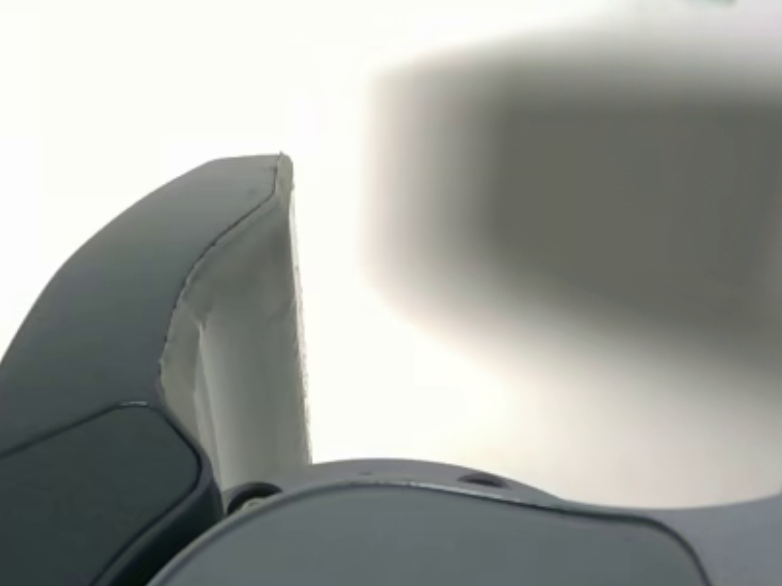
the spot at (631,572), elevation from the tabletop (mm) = 168
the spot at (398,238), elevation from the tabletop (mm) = 0
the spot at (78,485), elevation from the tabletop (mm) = 170
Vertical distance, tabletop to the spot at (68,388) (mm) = 160
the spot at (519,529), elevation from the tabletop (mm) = 166
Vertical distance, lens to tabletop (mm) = 206
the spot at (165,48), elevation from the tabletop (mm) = 0
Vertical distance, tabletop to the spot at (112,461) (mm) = 167
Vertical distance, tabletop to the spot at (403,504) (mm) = 166
